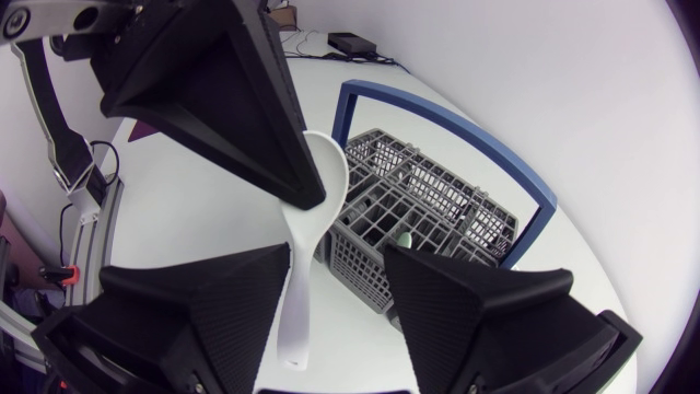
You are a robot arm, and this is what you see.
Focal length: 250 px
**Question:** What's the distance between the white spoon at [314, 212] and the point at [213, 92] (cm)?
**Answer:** 5.8

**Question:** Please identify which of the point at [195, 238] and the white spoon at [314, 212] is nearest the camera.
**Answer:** white spoon at [314, 212]

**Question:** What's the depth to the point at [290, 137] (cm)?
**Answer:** 7.4

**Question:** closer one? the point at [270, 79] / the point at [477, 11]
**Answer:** point at [270, 79]

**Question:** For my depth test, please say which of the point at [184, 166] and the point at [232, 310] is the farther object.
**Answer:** point at [184, 166]

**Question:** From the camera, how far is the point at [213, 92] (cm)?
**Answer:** 6.6

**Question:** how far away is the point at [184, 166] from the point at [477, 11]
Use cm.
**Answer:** 80.0

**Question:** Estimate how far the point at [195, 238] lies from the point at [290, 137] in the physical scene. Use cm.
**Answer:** 32.7

